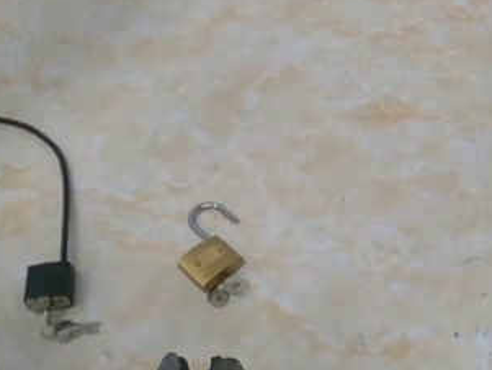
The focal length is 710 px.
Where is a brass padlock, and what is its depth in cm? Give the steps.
Location: (210, 262)
Opposite edges: (191, 248), (243, 259)
Span in pixels = √((243 − 191)² + (259 − 248)²) = 53 px
True span ≈ 3.9 cm
Depth = focal length × true span / span in pixels = 710 × 3.9 / 53 = 52.2 cm
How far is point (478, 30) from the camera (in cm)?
59.7
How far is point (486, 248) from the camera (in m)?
0.484
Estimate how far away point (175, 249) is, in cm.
52.8
